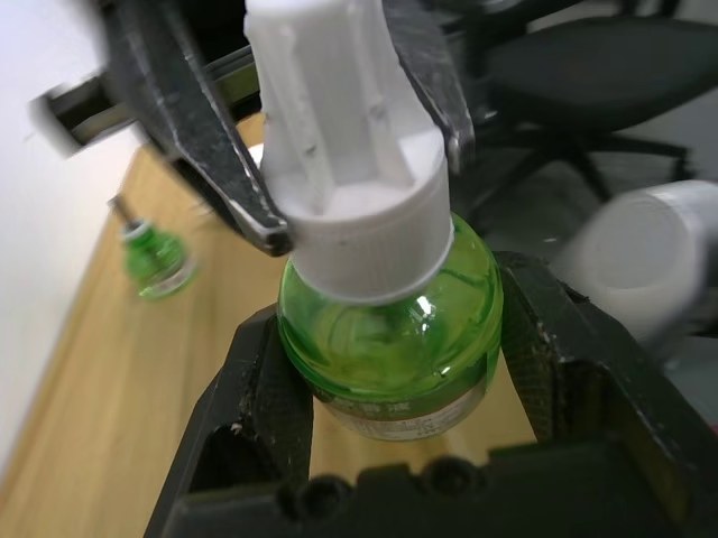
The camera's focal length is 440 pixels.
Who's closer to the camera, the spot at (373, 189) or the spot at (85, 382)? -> spot at (373, 189)
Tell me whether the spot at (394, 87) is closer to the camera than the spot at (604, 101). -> yep
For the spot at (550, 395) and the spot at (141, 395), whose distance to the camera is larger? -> spot at (141, 395)
